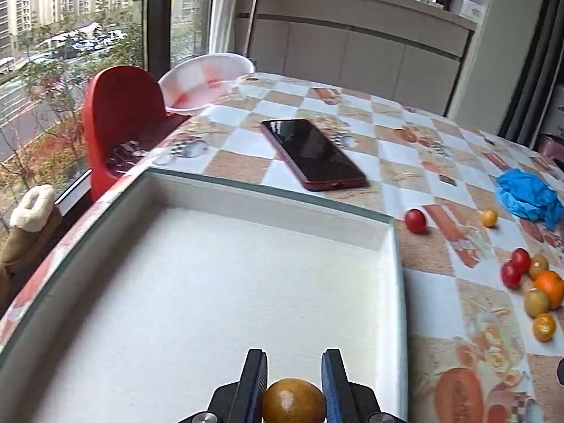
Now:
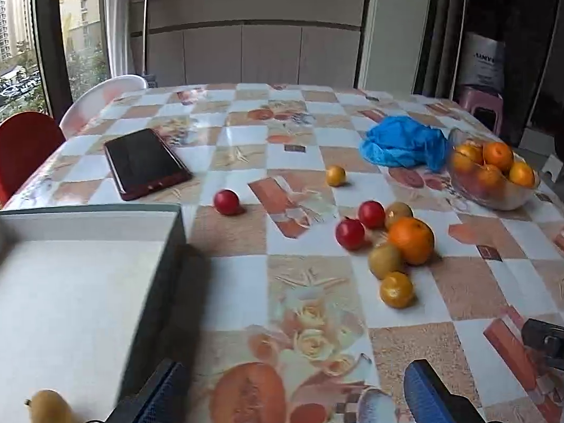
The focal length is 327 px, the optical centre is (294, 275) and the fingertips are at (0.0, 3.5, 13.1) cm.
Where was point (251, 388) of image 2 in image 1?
[461, 389]
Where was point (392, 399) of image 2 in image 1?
[541, 408]
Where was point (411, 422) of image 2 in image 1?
out of view
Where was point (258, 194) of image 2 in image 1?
[434, 218]
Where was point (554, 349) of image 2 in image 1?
out of view
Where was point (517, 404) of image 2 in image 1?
out of view
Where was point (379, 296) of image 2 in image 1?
[531, 329]
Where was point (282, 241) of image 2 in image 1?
[463, 268]
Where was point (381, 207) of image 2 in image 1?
[528, 256]
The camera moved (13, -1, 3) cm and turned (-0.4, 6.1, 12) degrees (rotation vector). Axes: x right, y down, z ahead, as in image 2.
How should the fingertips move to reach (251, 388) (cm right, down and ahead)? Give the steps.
Match in image 1: (461, 389)
Lens distortion: too large to triangulate
Estimated depth ≈ 17.4 cm
Right of the camera ≈ -2.4 cm
Down from the camera ≈ 6.3 cm
Offset = (right, down, depth) - fingertips = (-2.4, 6.3, 17.4) - (0.0, 3.5, 13.1) = (-2.4, 2.8, 4.3) cm
Between the fingers? no
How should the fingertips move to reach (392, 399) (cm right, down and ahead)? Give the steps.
Match in image 1: (541, 408)
Lens distortion: too large to triangulate
Estimated depth ≈ 17.3 cm
Right of the camera ≈ 5.6 cm
Down from the camera ≈ 7.2 cm
Offset = (right, down, depth) - fingertips = (5.6, 7.2, 17.3) - (0.0, 3.5, 13.1) = (5.6, 3.7, 4.2) cm
Between the fingers? no
